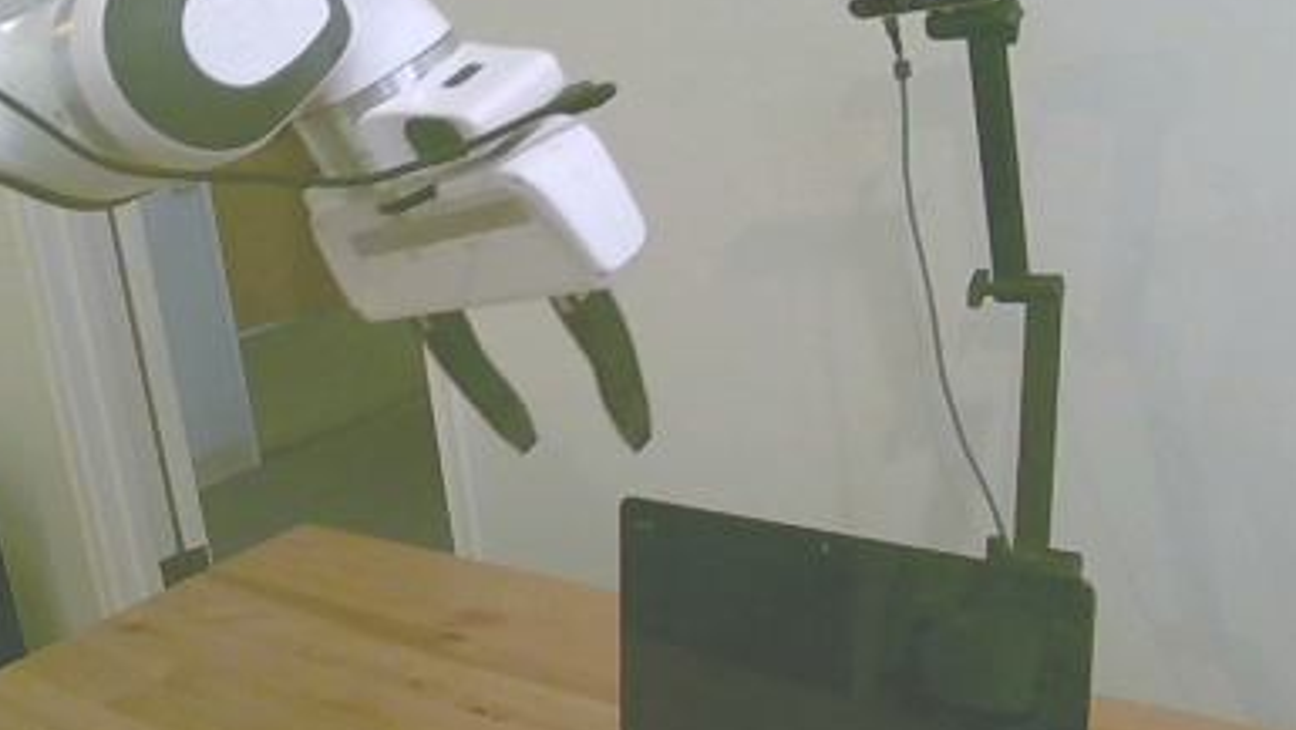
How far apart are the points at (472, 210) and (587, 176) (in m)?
0.068
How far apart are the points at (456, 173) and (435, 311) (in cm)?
12.2
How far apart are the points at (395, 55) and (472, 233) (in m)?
0.092
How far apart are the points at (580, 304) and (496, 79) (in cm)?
11.4
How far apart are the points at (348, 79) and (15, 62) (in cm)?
14.5
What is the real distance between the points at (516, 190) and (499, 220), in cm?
2.2
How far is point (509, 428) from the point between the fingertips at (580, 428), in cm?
4.4
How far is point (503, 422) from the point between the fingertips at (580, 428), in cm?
4.7
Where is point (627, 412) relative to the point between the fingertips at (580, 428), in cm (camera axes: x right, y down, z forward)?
2.1, -1.0, -4.7
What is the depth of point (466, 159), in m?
0.596
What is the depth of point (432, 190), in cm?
62.7
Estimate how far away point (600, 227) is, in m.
0.589
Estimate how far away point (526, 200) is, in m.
0.602
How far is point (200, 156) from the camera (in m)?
0.548
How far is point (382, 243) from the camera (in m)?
0.692
